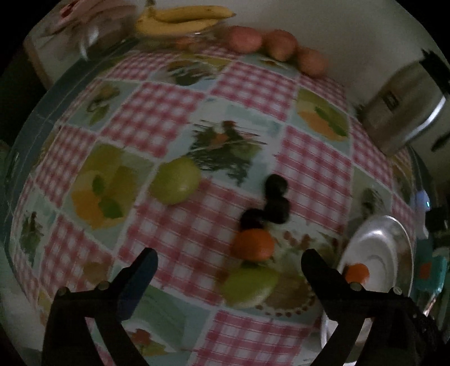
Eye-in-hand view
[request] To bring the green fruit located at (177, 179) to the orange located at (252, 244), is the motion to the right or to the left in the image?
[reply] right
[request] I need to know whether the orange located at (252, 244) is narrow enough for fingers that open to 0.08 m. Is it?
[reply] yes
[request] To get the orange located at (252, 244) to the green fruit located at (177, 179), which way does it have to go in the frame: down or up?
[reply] up
